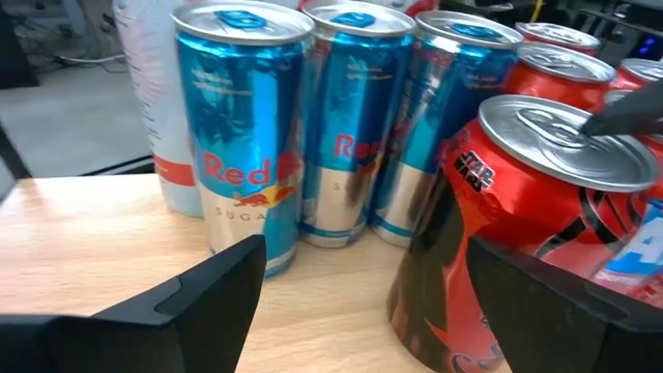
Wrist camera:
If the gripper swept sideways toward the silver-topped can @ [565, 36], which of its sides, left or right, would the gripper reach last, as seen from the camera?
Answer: right
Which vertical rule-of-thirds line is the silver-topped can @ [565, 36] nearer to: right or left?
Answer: right
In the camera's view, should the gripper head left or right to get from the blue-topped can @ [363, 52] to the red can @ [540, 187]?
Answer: right
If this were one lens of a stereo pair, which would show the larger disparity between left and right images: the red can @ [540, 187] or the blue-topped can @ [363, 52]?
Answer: the red can
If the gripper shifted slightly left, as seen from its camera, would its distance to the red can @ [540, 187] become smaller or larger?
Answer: larger
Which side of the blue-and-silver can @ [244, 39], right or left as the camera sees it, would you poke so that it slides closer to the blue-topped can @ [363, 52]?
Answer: left
